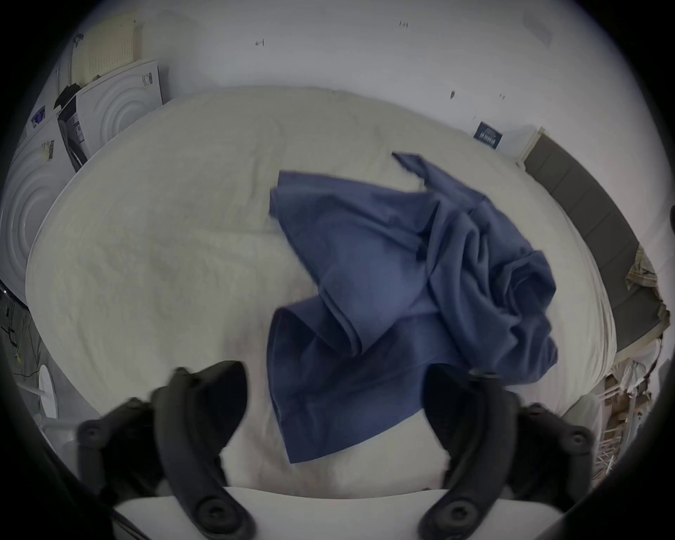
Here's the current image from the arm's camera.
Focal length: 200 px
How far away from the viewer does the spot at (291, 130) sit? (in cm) 30.5 cm
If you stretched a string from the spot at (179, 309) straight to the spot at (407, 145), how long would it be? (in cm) 47.7 cm
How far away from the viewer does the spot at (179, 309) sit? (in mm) 129 mm
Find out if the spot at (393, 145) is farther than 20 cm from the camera Yes
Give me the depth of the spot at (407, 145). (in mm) 362 mm
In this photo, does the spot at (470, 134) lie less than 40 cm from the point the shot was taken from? No
